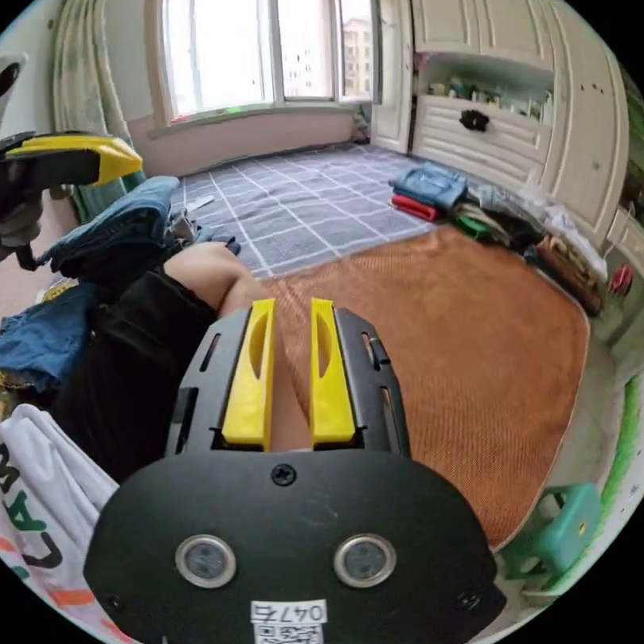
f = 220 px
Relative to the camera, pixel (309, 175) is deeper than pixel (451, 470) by 90.0 centimeters.
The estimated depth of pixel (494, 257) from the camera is 64.0 centimeters.
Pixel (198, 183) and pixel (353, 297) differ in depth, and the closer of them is pixel (353, 297).
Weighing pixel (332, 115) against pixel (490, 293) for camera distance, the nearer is pixel (490, 293).
